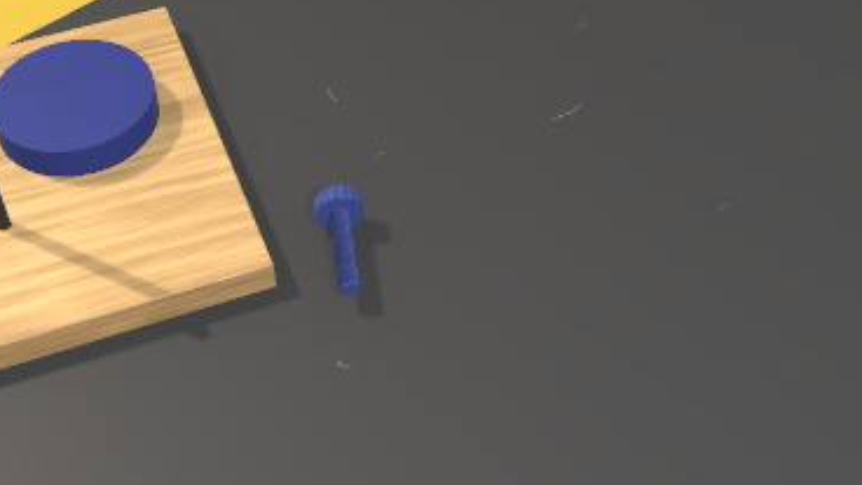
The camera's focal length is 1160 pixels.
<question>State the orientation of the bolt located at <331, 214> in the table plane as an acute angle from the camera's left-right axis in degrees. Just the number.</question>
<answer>81</answer>
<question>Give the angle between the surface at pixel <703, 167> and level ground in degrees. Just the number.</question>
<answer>0</answer>
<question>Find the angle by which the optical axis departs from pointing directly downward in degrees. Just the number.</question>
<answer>40</answer>
